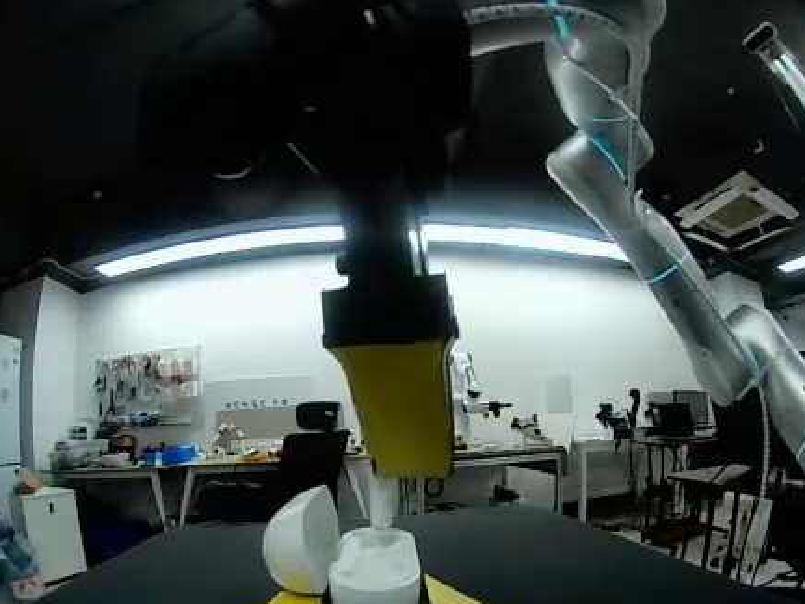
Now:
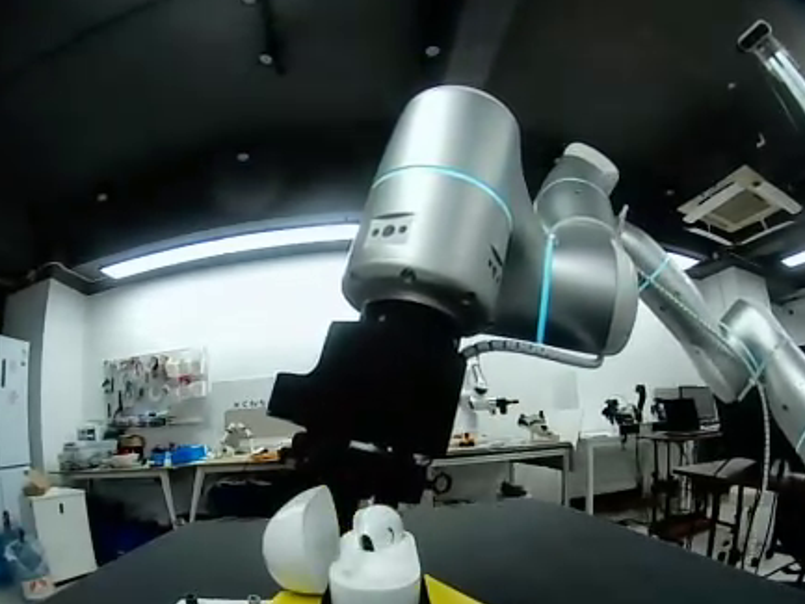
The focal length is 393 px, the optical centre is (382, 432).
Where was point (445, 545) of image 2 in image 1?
[441, 548]
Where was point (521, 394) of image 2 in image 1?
[514, 398]
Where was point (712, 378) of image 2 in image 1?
[715, 381]
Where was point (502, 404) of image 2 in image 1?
[495, 407]
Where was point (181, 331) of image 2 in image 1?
[174, 330]
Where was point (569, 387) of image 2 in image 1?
[563, 390]
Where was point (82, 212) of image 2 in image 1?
[77, 209]
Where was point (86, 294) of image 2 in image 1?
[80, 292]
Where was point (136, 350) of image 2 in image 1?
[129, 349]
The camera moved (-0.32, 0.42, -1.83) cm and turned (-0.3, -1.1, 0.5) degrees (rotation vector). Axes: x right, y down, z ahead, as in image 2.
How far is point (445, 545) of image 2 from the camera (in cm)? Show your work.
Same point in image 1: (441, 548)
Lens distortion: small
With the camera's turn undone = (441, 548) rotated by (0.3, 1.1, -0.5) degrees = (450, 546)
Parallax in x = 450 − 445 = 5 px, too small to triangulate
Estimated depth ≈ 48.6 cm
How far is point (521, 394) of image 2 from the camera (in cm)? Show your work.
Same point in image 1: (514, 398)
Lens distortion: small
With the camera's turn undone = (514, 398) rotated by (0.3, 1.1, -0.5) degrees = (522, 394)
Parallax in x = 522 − 521 = 1 px, too small to triangulate
Estimated depth ≈ 304.5 cm
